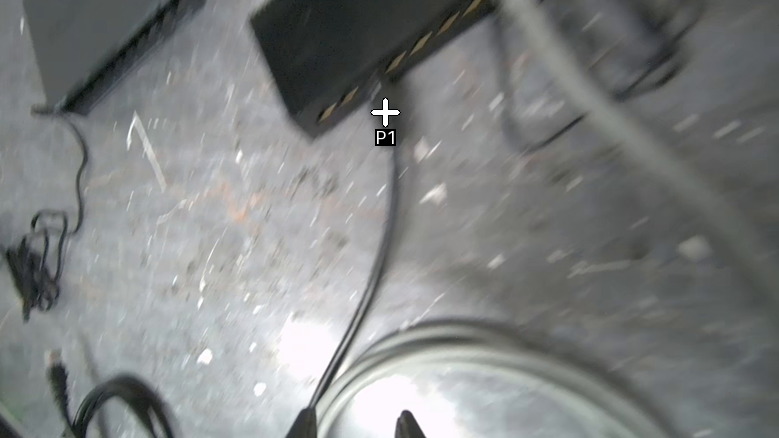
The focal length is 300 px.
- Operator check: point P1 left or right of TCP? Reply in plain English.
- Easy: right.
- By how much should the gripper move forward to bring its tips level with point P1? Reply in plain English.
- 0.121 m forward.
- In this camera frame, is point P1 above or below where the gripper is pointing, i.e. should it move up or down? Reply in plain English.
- Up, in its own frame.
